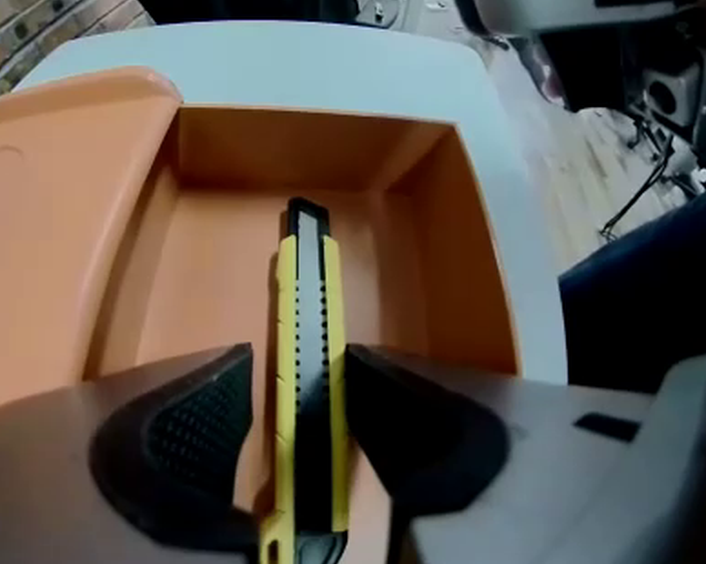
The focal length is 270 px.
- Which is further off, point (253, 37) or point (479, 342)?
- Point (253, 37)
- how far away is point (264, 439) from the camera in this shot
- Approx. 114 millimetres
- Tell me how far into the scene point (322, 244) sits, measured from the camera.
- Approx. 118 millimetres
